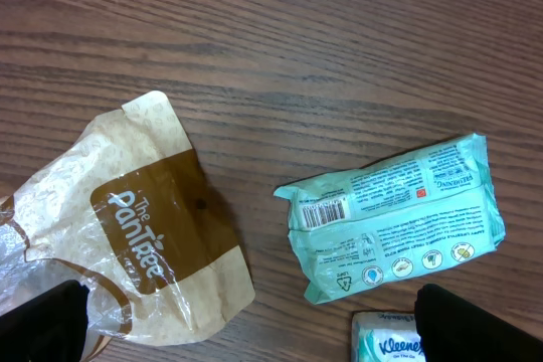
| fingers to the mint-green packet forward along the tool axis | 0.095 metres |
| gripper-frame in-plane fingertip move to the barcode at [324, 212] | right: 0.038 metres / down: 0.027 metres |
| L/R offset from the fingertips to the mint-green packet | right: 0.080 metres |
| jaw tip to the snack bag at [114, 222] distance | 0.118 metres |
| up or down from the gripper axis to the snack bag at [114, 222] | down |
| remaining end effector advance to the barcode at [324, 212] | 0.096 metres |
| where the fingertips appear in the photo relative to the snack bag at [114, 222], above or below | below |
